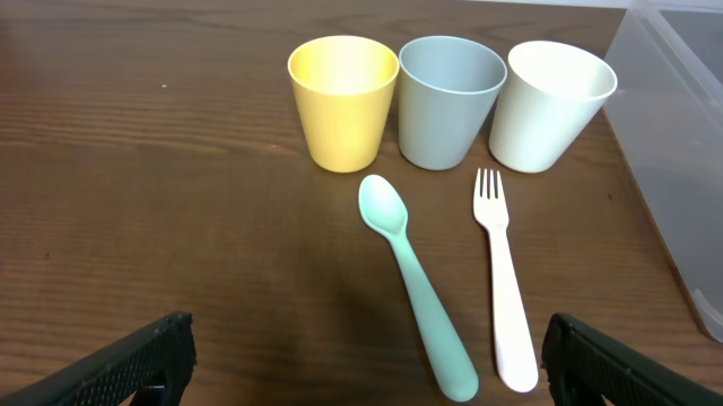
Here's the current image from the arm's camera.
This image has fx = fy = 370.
The spot at pixel (601, 35) vs the spot at pixel (653, 385): is the first one farther from the camera?
(1) No (2) Yes
2
The spot at pixel (229, 290) vs the spot at pixel (103, 40): is the first one farther from the camera?
(1) Yes (2) No
2
The spot at pixel (276, 93) vs the spot at pixel (334, 237): is the first one farther from the camera?
(1) Yes (2) No
1
how far away is the spot at pixel (368, 175) from the camera in this shot
(1) 957 mm (2) 533 mm (3) 166 mm (4) 297 mm
4
